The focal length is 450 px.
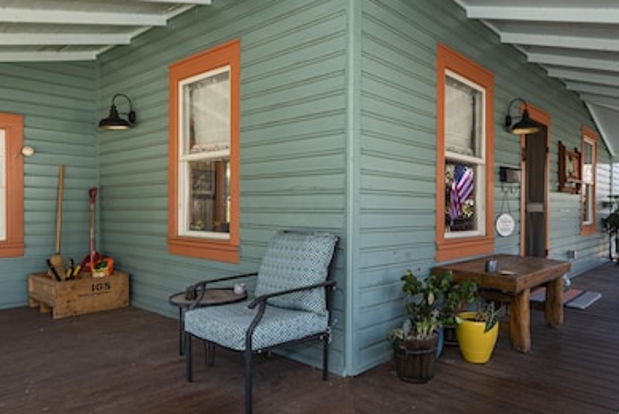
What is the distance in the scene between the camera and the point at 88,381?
130 inches

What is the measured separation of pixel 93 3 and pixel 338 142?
9.46ft

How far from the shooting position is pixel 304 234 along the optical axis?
3440 millimetres

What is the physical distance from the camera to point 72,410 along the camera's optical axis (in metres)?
2.86

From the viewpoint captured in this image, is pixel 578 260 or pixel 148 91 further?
pixel 578 260

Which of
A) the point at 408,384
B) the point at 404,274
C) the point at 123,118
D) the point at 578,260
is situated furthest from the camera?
the point at 578,260

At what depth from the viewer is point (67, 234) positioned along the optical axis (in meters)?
6.05

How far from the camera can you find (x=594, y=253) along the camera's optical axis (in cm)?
809

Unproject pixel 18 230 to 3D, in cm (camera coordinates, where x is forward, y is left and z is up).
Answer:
(572, 329, -28)

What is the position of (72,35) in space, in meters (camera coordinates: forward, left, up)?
(5.15, 2.41, 1.77)

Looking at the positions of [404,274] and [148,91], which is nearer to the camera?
[404,274]

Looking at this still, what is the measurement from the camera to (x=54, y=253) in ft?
19.5

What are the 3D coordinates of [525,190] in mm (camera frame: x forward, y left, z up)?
(5581, -2820, 216)

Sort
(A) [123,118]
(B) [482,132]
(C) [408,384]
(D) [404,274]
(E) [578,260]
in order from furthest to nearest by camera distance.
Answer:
(E) [578,260]
(A) [123,118]
(B) [482,132]
(D) [404,274]
(C) [408,384]

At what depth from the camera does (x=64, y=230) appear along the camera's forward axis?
237 inches

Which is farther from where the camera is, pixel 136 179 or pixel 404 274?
pixel 136 179

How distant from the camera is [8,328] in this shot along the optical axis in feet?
15.6

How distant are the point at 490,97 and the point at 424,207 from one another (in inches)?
71.8

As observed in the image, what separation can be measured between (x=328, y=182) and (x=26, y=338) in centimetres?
318

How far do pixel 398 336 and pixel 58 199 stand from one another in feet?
15.4

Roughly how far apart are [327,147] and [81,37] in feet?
11.1

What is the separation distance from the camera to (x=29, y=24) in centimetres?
484

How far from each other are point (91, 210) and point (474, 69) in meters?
4.87
